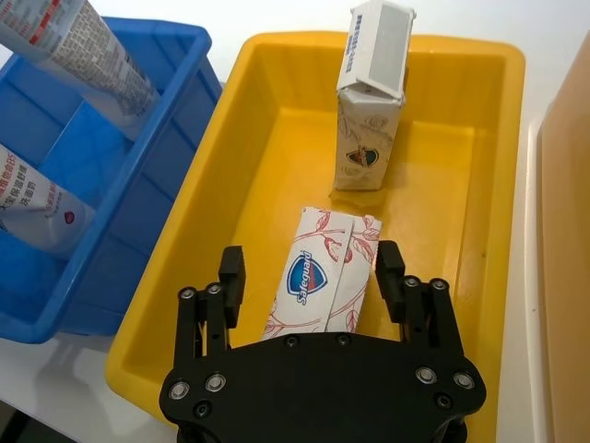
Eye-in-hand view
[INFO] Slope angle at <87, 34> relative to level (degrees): 77
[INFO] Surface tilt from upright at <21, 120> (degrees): 2
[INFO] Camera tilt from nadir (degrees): 27
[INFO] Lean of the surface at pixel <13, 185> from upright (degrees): 7
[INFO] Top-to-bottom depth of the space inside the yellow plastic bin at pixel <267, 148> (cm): 6.7
